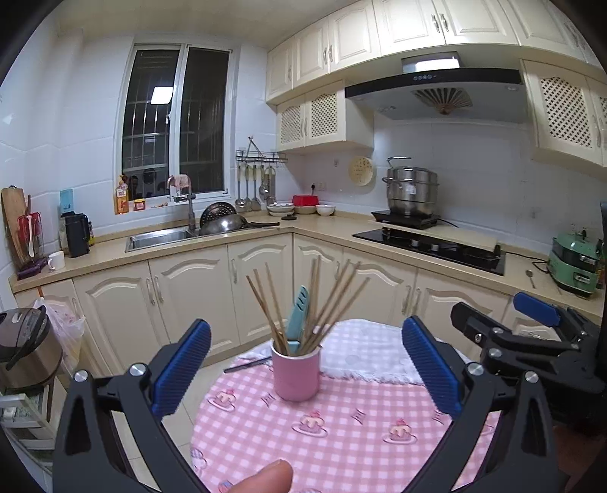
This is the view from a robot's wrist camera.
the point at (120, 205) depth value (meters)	1.177
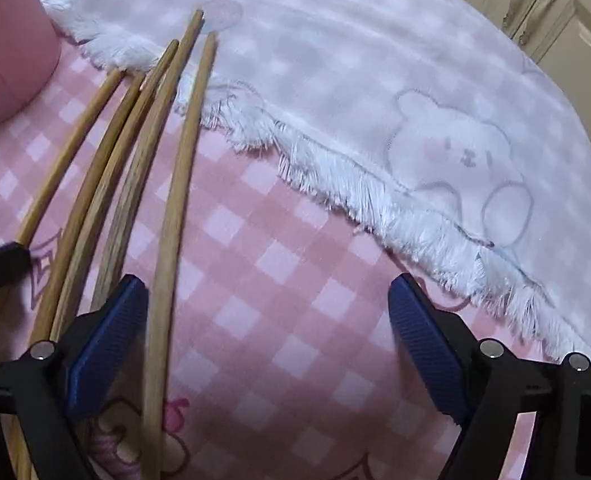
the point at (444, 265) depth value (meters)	0.124
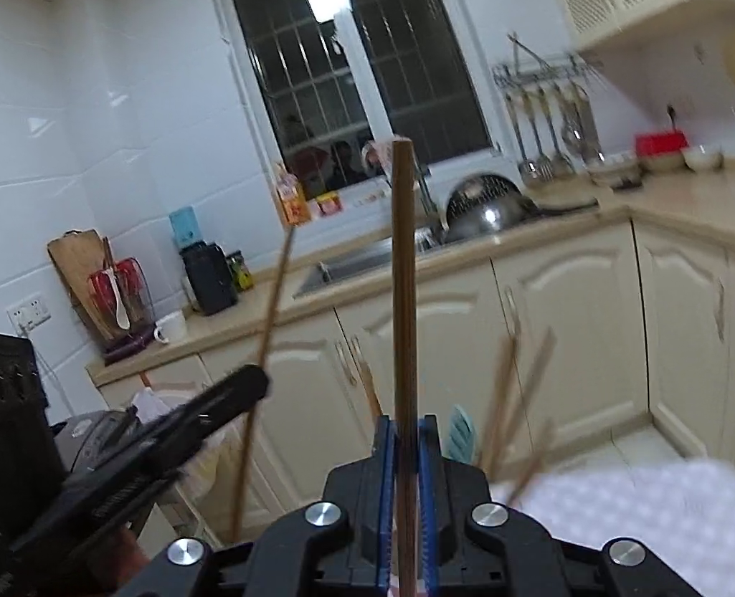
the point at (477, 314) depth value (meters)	1.160
